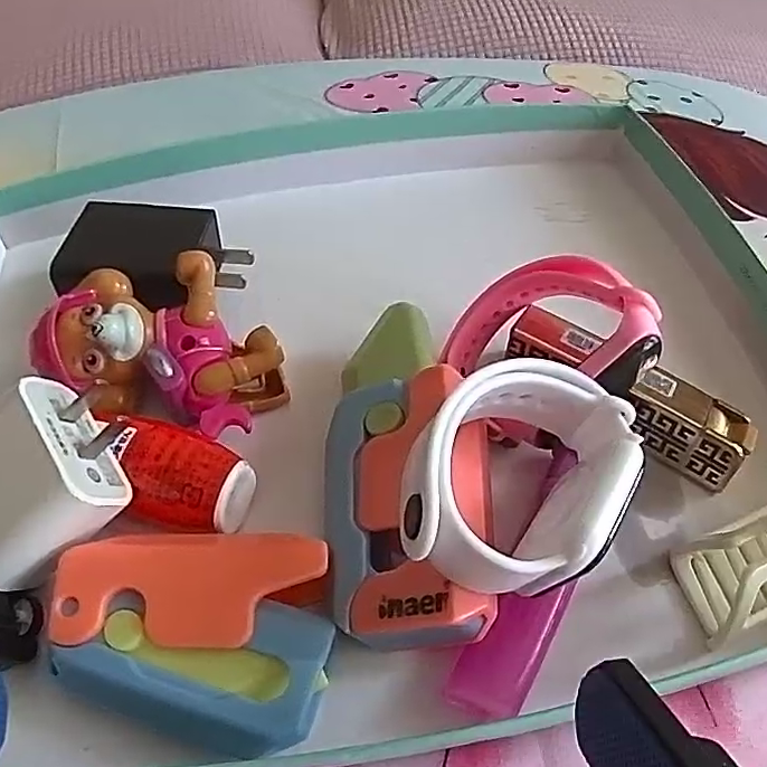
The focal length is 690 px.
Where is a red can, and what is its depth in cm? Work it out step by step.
Pixel: (190, 483)
Opposite edges: (118, 458), (250, 502)
Span in the image = √((250 − 118)² + (502 − 458)²) = 139 px
Physical span ≈ 3.8 cm
Distance = focal length × physical span / span in the image = 690 × 3.8 / 139 = 18.9 cm
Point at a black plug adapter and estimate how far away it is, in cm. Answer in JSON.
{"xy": [140, 237], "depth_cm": 22.7}
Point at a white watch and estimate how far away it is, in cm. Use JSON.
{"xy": [531, 477], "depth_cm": 18.7}
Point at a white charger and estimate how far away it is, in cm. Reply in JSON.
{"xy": [28, 500], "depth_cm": 16.5}
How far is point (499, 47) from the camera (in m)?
0.41
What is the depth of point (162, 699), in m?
0.15
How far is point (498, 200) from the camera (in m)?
0.26
